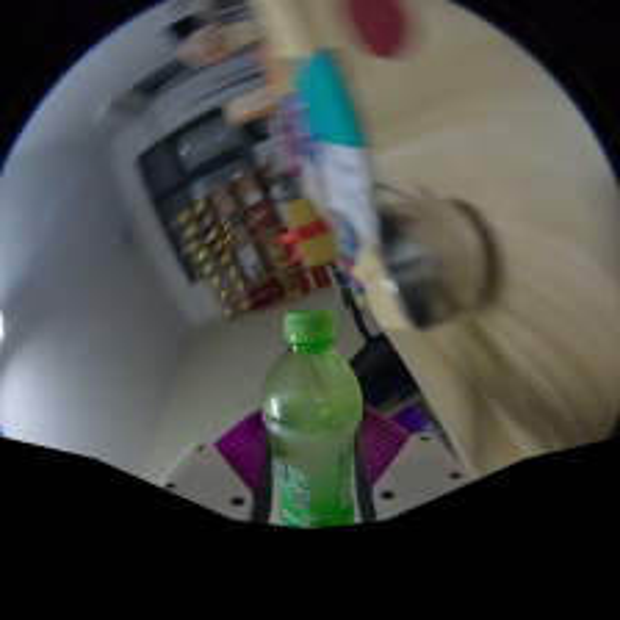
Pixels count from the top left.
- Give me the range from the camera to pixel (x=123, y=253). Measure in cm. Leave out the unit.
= 239.5
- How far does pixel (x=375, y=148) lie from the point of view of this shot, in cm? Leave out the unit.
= 22.4
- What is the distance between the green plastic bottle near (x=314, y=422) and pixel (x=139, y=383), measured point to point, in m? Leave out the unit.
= 2.934
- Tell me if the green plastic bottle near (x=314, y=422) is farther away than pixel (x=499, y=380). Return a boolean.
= False
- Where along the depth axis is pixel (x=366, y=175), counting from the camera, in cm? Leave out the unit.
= 26.7
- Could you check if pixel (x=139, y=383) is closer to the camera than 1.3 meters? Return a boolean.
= False
